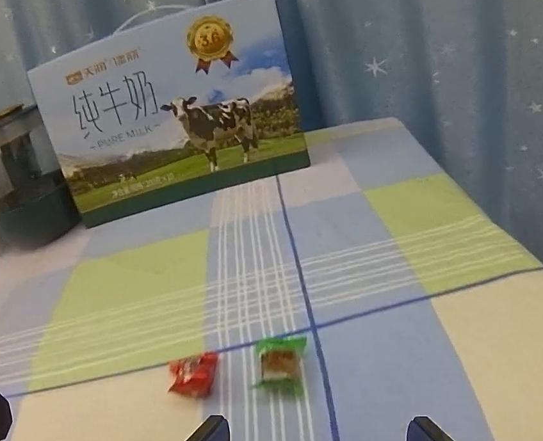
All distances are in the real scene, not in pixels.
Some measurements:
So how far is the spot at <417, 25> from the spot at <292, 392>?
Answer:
Roughly 54.9 centimetres
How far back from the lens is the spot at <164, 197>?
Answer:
Roughly 53.6 centimetres
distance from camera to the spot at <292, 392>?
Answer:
Roughly 25.3 centimetres
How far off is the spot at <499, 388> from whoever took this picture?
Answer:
Roughly 21.6 centimetres
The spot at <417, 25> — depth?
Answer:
Roughly 61.1 centimetres
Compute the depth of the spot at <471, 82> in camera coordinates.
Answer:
Roughly 61.9 centimetres
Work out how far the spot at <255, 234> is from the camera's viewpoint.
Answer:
Roughly 42.3 centimetres
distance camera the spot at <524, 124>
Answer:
Roughly 63.3 centimetres
